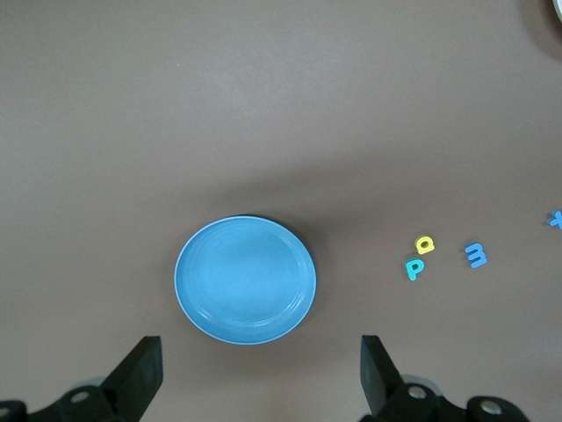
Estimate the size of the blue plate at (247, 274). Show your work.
Real size: about 19.6 cm
Edge pixels: (175, 280), (315, 280)
Size in pixels = 315 - 175 = 140 px
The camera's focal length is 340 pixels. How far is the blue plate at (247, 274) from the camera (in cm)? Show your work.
Distance from the camera = focal length * real size / size in pixels = 340 * 19.6 / 140 = 47.6 cm
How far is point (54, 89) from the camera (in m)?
0.42
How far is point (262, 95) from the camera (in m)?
0.43
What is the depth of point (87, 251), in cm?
48.3
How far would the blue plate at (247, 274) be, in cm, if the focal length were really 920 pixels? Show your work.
Distance from the camera = focal length * real size / size in pixels = 920 * 19.6 / 140 = 128.8 cm
